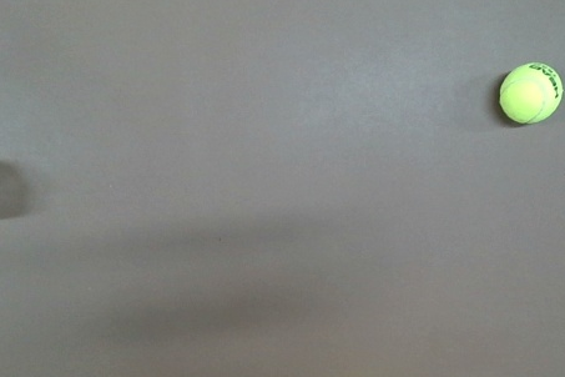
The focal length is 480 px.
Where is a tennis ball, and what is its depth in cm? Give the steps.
Location: (531, 90)
Edge pixels: (500, 93), (561, 93)
Apparent size = 561 - 500 = 61 px
Actual size: about 6.5 cm
Depth = focal length * actual size / apparent size = 480 * 6.5 / 61 = 51.1 cm
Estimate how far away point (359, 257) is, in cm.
63.1
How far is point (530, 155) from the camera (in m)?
0.601
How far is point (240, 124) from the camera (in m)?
0.598
